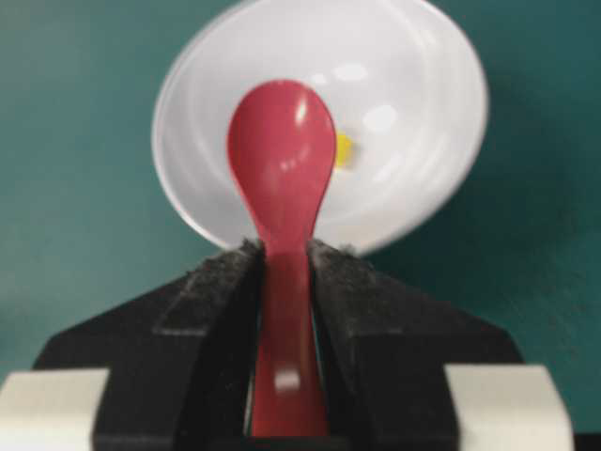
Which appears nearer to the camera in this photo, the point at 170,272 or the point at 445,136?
the point at 445,136

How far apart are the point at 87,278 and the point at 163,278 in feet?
0.149

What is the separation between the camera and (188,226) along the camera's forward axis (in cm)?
34.5

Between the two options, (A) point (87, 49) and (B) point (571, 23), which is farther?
(A) point (87, 49)

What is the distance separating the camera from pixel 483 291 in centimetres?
30.0

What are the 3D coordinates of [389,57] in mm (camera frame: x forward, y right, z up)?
(320, 48, 93)

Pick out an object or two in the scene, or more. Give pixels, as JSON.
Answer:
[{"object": "glossy pinkish-red spoon", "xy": [281, 169]}]

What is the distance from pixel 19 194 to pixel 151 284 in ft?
0.363

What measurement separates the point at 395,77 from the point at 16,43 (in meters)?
0.272

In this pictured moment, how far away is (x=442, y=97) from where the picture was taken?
29.2 cm

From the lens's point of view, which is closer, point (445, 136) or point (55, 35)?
point (445, 136)

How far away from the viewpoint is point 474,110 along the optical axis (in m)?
0.264

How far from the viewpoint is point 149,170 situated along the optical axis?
0.364 m

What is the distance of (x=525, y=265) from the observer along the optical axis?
301mm

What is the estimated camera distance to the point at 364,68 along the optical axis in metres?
0.330

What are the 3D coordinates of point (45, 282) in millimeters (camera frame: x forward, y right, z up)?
(347, -143, -27)

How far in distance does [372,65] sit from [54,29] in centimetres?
23.4

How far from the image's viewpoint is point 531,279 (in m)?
0.298
